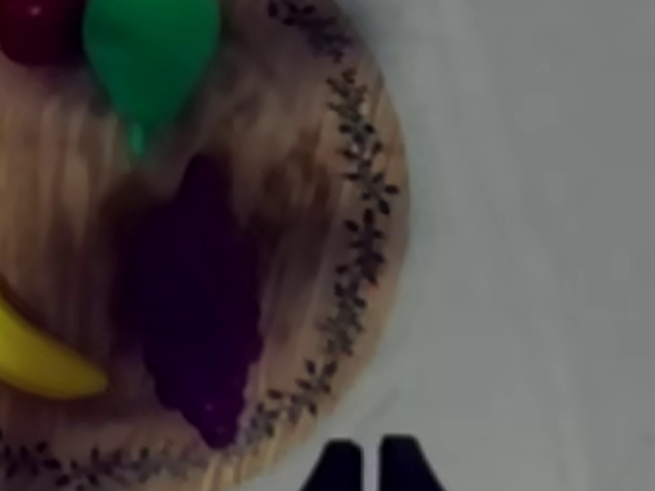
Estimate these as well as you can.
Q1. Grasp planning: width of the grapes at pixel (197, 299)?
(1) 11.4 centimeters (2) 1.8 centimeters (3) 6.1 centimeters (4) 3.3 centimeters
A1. 3

